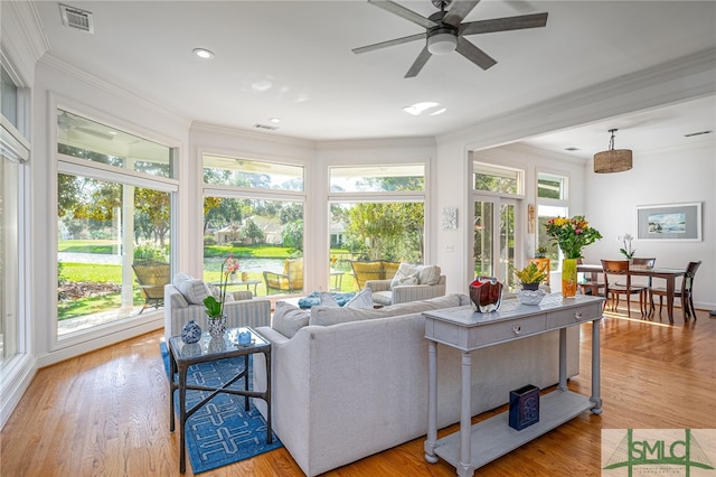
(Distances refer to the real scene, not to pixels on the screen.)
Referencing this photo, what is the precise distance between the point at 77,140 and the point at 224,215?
2406 mm

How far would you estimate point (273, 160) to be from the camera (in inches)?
263

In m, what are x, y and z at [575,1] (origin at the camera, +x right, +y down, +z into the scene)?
(1.62, -1.76, 2.82)

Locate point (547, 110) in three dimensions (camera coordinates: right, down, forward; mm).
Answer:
(2467, -1666, 4938)

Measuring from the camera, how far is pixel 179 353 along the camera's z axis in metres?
2.28

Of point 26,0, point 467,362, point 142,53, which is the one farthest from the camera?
point 142,53

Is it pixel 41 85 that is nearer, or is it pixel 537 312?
pixel 537 312

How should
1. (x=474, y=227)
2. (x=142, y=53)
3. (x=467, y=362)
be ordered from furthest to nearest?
(x=474, y=227)
(x=142, y=53)
(x=467, y=362)

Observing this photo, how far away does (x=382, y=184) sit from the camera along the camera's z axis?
701 cm

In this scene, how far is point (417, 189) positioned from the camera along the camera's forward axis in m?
6.86

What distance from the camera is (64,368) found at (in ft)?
12.2

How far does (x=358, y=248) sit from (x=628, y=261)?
15.0 feet

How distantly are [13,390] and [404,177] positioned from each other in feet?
19.0

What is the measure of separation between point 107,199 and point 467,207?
504 cm

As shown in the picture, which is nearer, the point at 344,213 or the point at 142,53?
the point at 142,53

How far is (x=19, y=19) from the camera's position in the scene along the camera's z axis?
288 centimetres

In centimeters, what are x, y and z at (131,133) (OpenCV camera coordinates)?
(-289, -133, 484)

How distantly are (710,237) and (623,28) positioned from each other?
18.4ft

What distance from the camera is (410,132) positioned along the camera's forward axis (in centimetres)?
640

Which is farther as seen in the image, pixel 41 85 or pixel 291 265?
pixel 291 265

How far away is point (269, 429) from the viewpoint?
2.38 meters

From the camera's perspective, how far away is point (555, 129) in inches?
193

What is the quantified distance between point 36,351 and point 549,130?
20.6 ft
